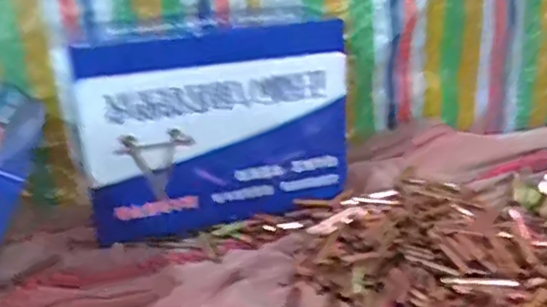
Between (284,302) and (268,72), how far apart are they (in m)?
0.320

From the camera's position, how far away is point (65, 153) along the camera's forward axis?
1008 mm

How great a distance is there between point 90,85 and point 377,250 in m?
0.440

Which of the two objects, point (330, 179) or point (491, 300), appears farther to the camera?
point (330, 179)

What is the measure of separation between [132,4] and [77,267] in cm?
40.4

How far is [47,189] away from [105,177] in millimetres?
217

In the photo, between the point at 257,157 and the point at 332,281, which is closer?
the point at 332,281

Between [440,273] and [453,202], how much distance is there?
181 millimetres

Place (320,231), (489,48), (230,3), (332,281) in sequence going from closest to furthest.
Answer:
1. (332,281)
2. (320,231)
3. (230,3)
4. (489,48)

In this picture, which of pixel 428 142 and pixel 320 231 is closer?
pixel 320 231

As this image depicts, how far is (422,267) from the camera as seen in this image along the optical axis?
31.29 inches

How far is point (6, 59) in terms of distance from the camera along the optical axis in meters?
0.942

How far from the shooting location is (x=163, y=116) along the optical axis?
868mm

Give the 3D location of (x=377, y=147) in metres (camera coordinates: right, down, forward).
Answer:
(0.186, -0.011, 1.124)

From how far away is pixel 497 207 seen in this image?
3.113ft

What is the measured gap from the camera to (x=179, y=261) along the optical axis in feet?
2.917

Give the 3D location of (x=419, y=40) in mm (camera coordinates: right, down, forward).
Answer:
(258, -200, 1110)

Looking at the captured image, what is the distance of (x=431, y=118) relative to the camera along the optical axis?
1.121m

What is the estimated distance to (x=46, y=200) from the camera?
1.036 meters

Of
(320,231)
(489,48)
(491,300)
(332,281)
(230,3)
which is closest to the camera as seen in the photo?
(491,300)

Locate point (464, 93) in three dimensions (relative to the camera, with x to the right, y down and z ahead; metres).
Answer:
(0.362, -0.114, 1.187)

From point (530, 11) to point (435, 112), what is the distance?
0.796ft

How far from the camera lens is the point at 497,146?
110.3 cm
